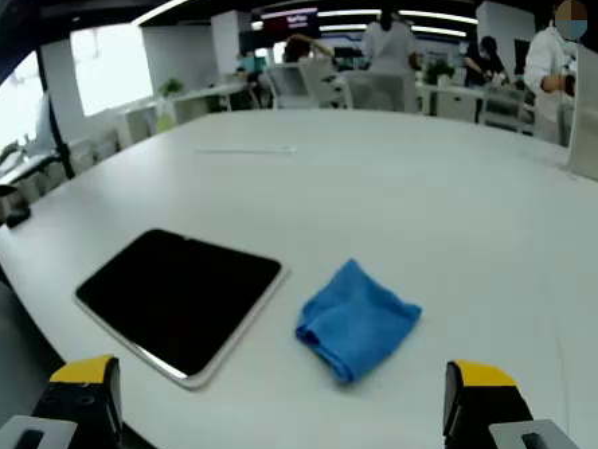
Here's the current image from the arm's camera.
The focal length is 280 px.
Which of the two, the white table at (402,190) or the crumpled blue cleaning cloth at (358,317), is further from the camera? The white table
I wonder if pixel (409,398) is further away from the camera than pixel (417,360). No
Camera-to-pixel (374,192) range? 43.3 cm
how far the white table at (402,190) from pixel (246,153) 38.2 cm
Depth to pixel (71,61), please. 310.5 cm
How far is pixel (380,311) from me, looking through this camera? 22.5 cm
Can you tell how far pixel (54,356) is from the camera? 18.5 cm
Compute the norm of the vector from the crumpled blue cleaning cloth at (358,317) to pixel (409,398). 7.8 cm
